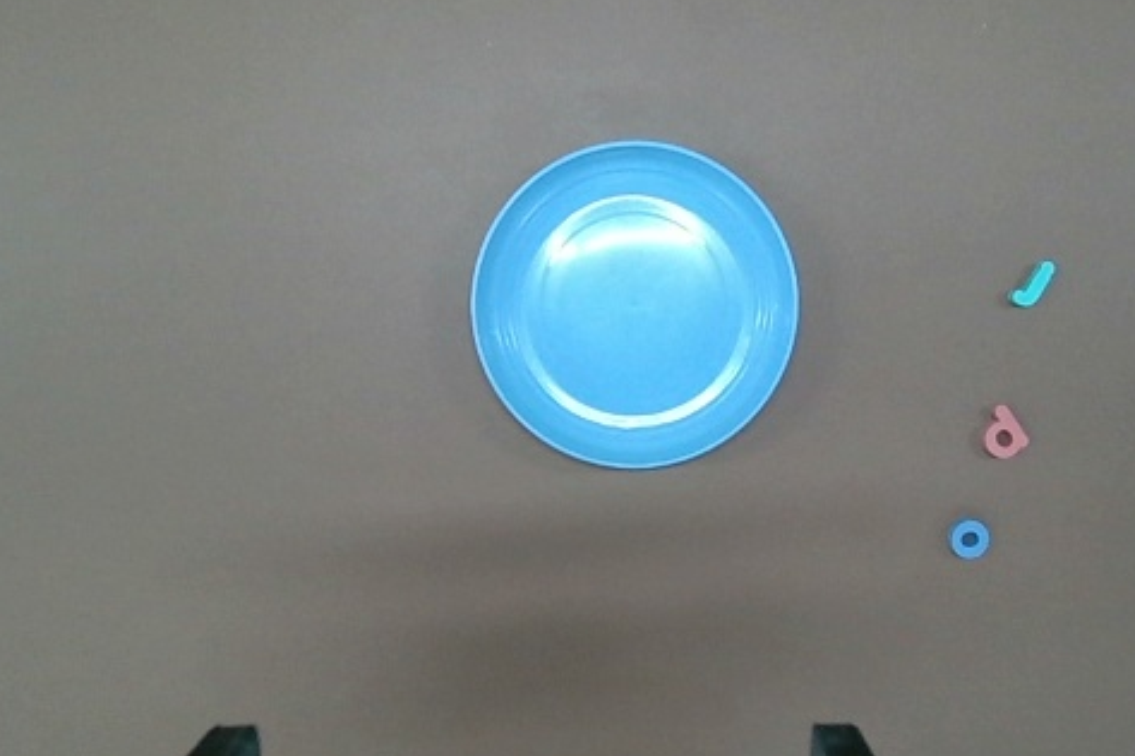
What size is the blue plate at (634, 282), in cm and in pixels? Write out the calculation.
Physical span: about 19.7 cm
Opposite edges: (520, 419), (749, 190)
Apparent span = sqrt((749 - 520)^2 + (419 - 190)^2) = 324 px
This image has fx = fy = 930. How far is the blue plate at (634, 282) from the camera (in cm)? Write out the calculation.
Distance from the camera = focal length * physical span / apparent span = 930 * 19.7 / 324 = 56.5 cm
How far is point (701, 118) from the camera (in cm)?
57.7
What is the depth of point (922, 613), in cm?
60.9
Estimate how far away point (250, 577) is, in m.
0.60
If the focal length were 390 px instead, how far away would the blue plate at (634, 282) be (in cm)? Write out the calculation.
Distance from the camera = focal length * physical span / apparent span = 390 * 19.7 / 324 = 23.7 cm
